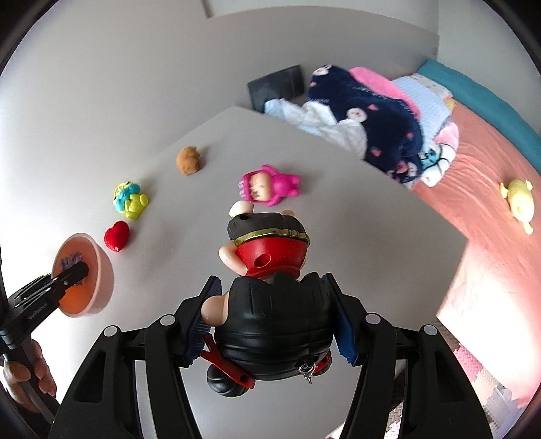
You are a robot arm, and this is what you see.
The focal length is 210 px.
closer to camera: the point at (293, 379) or the point at (130, 242)? The point at (293, 379).
closer to camera: the point at (282, 70) or the point at (238, 195)? The point at (238, 195).
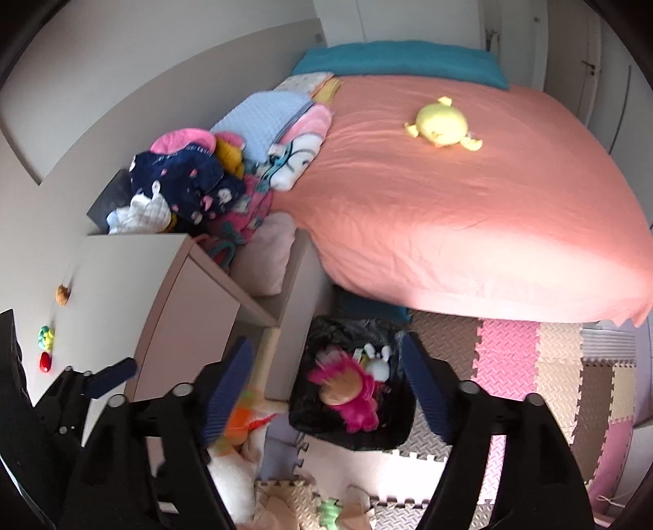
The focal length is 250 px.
closer to camera: the point at (177, 177) or the point at (471, 261)? The point at (177, 177).
